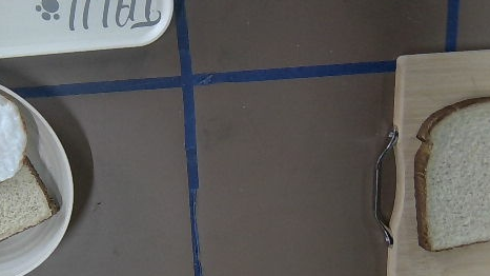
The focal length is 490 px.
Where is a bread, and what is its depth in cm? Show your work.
Pixel: (475, 156)
Opposite edges: (471, 99), (478, 242)
Size in pixels = √((478 − 471)² + (242 − 99)²) = 143 px
Physical size ≈ 13.4 cm
Distance from the camera = focal length × physical size ÷ size in pixels = 490 × 13.4 ÷ 143 = 45.9 cm
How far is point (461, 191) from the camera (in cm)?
44.7
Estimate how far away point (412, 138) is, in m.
0.444
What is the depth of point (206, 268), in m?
0.495
